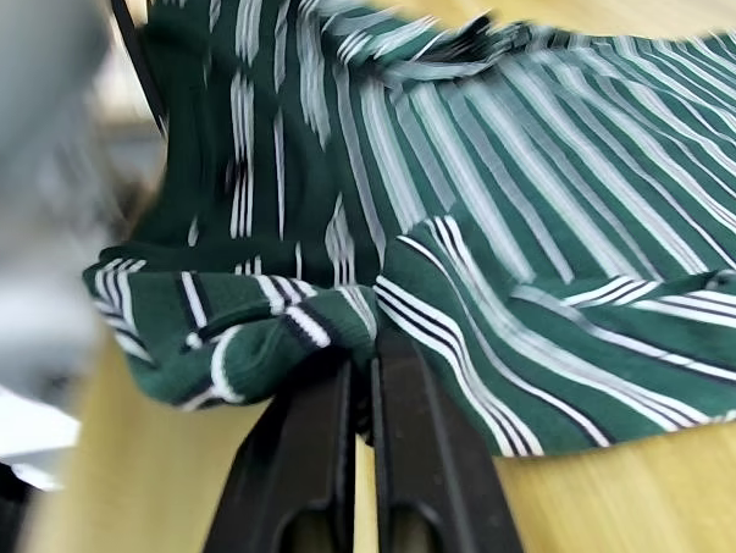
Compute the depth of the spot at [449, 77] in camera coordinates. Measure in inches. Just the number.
10.8
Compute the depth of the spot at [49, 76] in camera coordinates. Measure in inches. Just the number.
5.0
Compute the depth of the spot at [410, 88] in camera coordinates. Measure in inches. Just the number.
10.1
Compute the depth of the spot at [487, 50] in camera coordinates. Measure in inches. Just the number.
11.7
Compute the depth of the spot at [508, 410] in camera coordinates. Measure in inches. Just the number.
4.5
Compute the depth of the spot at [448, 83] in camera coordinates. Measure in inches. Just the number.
10.5
